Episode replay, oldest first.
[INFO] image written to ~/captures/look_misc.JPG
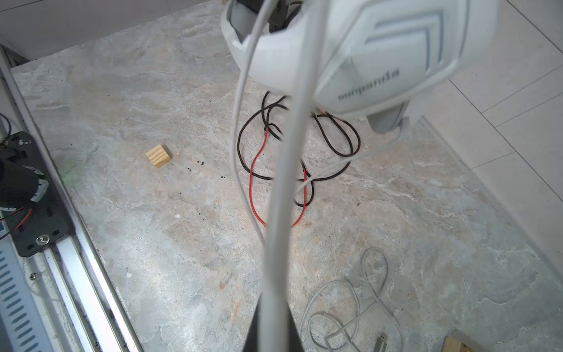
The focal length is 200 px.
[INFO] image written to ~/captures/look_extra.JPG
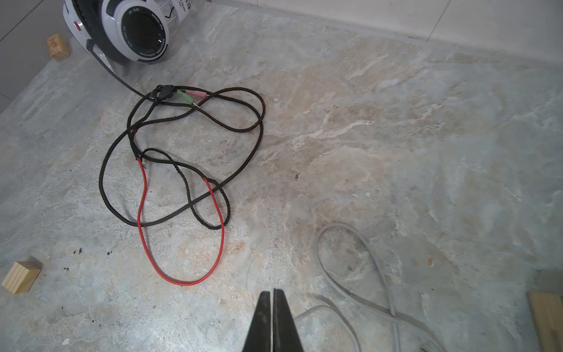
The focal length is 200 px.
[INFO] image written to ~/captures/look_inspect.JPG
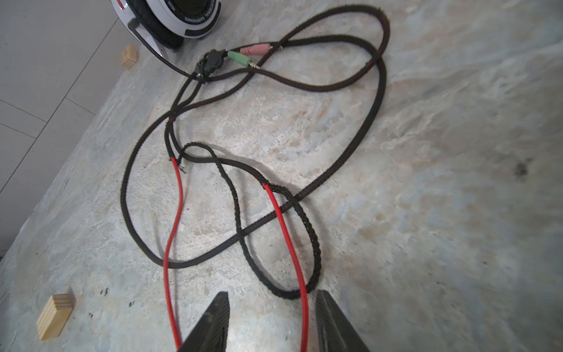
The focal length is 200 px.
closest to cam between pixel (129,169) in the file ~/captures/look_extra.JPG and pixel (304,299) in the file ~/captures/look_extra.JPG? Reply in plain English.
Looks like pixel (304,299) in the file ~/captures/look_extra.JPG.
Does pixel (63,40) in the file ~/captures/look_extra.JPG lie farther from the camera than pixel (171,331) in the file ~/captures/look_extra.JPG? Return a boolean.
True
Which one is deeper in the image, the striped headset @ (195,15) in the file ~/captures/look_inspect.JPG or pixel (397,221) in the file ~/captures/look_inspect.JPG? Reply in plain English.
The striped headset @ (195,15) in the file ~/captures/look_inspect.JPG is further away.
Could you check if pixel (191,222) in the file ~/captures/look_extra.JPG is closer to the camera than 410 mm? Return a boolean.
True
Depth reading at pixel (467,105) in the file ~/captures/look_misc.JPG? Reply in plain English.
Pixel (467,105) in the file ~/captures/look_misc.JPG sits about 432 mm away.
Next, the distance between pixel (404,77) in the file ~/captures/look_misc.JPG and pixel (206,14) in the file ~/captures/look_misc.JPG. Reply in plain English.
I'd say 563 mm.
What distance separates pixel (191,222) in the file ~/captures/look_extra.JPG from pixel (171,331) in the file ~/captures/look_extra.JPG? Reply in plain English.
That's roughly 120 mm.
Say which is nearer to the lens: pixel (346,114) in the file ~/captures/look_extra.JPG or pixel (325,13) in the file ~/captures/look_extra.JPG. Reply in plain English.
The closer one is pixel (346,114) in the file ~/captures/look_extra.JPG.
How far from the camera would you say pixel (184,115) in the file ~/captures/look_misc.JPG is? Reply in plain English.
Depth: 408 mm.
